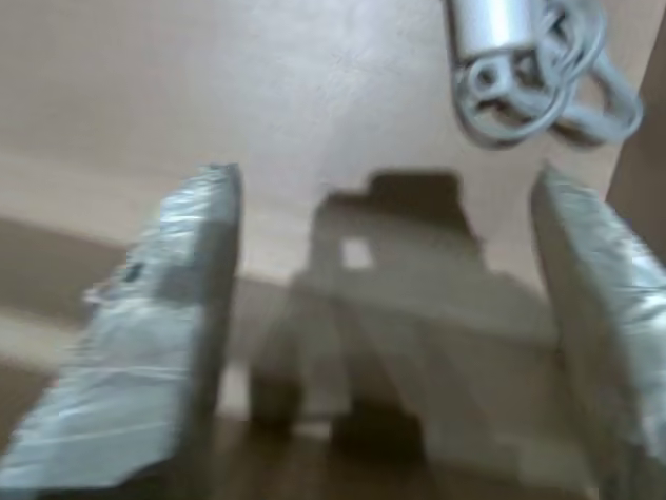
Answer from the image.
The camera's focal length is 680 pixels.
So is the spot at [119, 212] further from the camera than 48 cm, would you say?
=> No
For this image, determine the depth of the spot at [625, 155]. Use centimeters. Round it.
=> 33 cm
Compute the depth of the spot at [95, 112] in camera coordinates. Use centimeters. Round it.
=> 35 cm
I'd like the distance from the camera to the spot at [108, 114]. Use centimeters. Round it.
=> 35 cm
For this image, is the spot at [313, 293] less than 20 cm away from the camera?
=> No
How far apart are the spot at [24, 115] and the spot at [452, 170] in real space, point to point? Use centimeters. Round it.
=> 22 cm
What's the z-distance of the spot at [24, 115] from the camera? Use centimeters. Round it.
=> 35 cm
